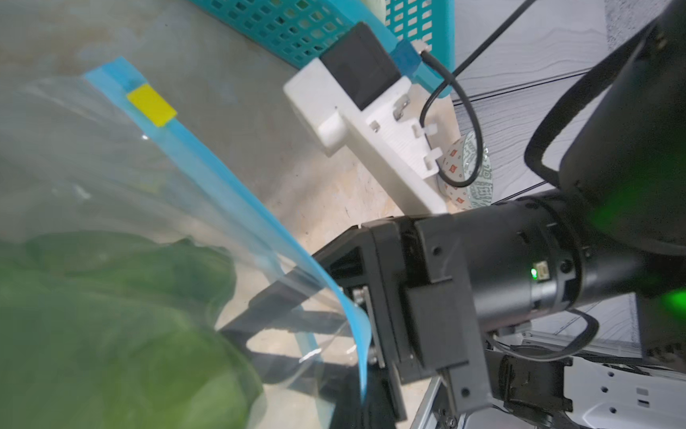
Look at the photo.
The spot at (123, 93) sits eight centimetres from the camera.
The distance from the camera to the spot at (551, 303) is ten centimetres.
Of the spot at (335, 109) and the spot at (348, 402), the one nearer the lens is the spot at (348, 402).
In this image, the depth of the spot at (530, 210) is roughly eleven centimetres.
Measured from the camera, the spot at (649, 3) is thirty-five centimetres away.
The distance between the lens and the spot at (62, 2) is fourteen centimetres.
